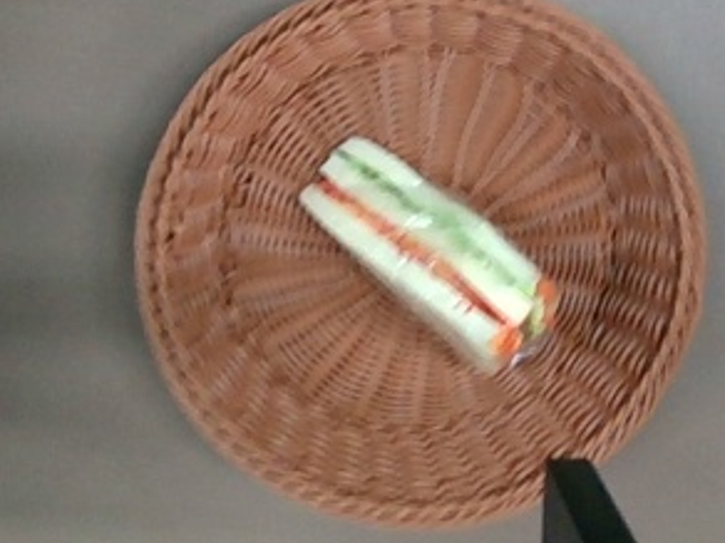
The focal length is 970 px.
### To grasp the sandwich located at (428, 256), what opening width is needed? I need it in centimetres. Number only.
5.3

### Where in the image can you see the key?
Not visible.

